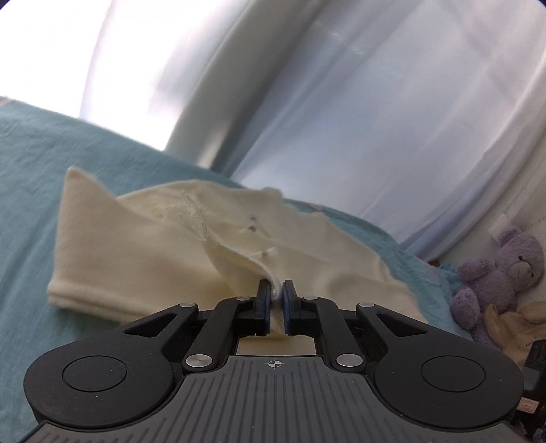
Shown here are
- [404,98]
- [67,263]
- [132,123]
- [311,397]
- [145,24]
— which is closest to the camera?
[311,397]

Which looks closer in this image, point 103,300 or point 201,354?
point 201,354

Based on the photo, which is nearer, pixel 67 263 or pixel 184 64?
pixel 67 263

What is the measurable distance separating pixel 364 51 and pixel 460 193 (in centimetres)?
48.5

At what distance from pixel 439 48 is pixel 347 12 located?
0.654 ft

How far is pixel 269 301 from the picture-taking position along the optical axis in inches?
4.38

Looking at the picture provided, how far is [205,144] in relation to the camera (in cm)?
39.2

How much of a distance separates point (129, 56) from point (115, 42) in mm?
36

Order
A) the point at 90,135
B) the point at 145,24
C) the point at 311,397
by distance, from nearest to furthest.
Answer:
the point at 311,397 → the point at 145,24 → the point at 90,135

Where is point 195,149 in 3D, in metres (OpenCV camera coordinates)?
(-0.127, -0.124, 0.393)

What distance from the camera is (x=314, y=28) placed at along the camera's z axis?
0.289 m

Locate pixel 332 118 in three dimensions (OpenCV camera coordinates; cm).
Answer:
(10.4, -18.7, 41.0)

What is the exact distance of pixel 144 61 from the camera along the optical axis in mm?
273

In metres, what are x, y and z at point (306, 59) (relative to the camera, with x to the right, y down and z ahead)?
(0.051, -0.252, 0.329)

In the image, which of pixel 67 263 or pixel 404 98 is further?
pixel 404 98

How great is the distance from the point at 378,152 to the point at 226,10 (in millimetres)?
388

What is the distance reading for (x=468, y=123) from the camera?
42.4cm

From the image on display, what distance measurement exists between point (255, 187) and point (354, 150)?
0.680 ft

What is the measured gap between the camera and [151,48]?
262mm

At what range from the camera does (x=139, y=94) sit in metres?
0.309

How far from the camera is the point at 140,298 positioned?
171mm

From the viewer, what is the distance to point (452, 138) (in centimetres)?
45.5

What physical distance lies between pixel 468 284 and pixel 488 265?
90mm
